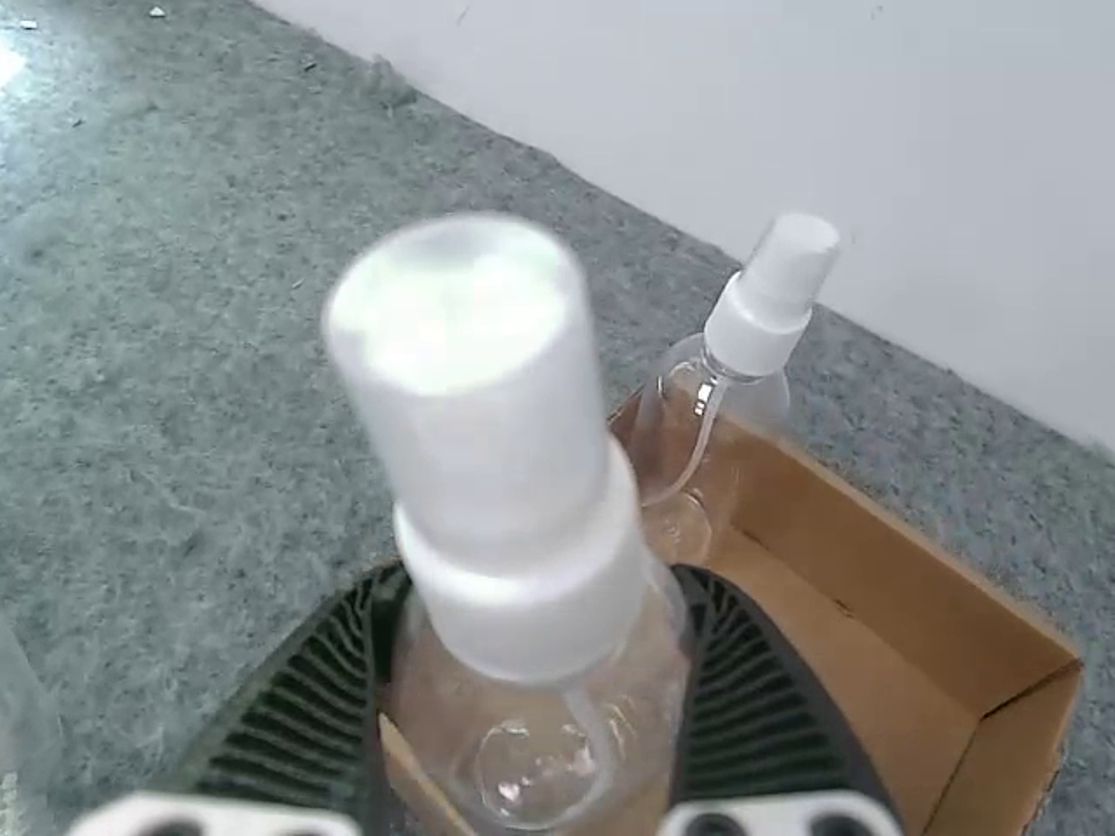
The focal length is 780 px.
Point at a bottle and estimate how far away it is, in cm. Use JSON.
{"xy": [718, 392], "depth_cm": 22.2}
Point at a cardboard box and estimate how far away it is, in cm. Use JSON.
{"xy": [953, 683], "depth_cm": 27.0}
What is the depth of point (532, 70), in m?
0.41
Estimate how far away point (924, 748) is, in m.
0.26
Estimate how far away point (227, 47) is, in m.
0.47
